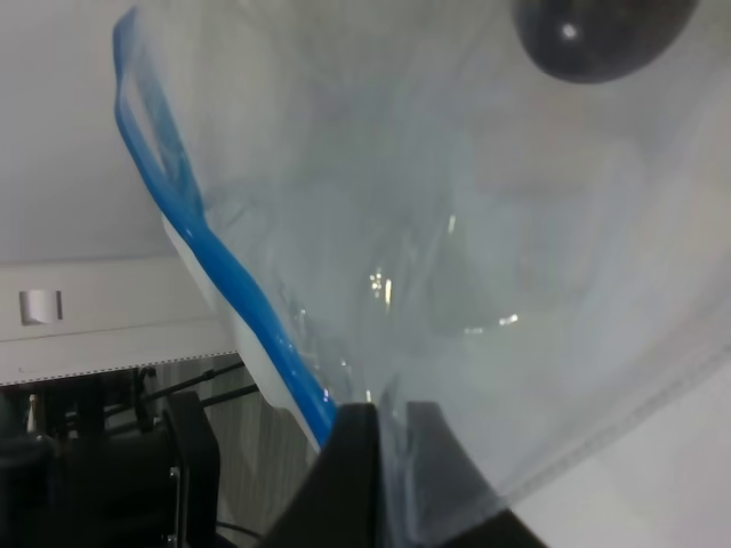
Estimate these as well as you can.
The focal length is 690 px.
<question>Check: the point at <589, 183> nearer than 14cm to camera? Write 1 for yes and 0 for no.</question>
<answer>0</answer>
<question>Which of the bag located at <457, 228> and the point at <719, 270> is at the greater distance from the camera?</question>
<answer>the bag located at <457, 228></answer>
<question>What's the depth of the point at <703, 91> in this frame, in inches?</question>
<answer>roughly 8.6in</answer>
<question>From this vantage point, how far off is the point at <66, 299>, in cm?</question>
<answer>roughly 145.8cm</answer>
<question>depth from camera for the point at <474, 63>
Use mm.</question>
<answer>roughly 302mm</answer>
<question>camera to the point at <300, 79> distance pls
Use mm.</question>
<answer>roughly 410mm</answer>
